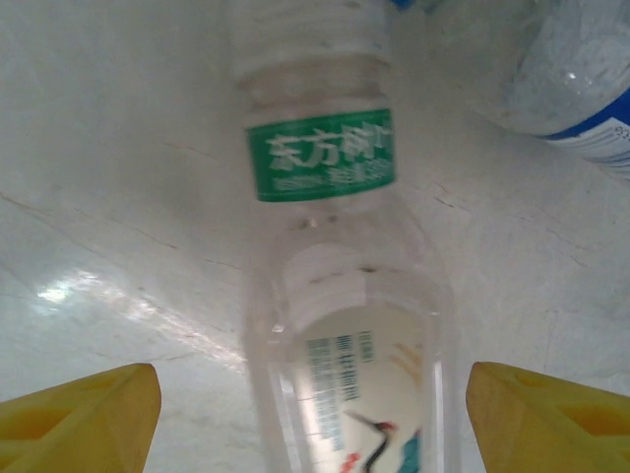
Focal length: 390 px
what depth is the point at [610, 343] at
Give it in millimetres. 185 millimeters
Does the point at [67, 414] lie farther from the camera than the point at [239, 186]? no
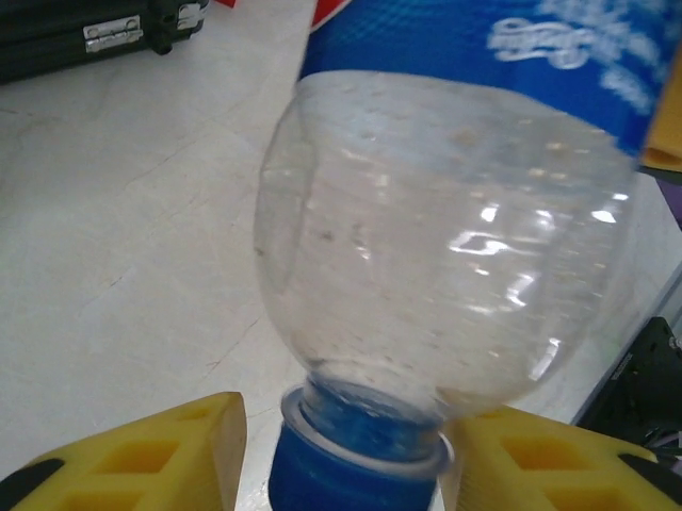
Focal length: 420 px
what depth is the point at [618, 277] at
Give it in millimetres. 477 millimeters
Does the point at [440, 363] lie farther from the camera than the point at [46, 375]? no
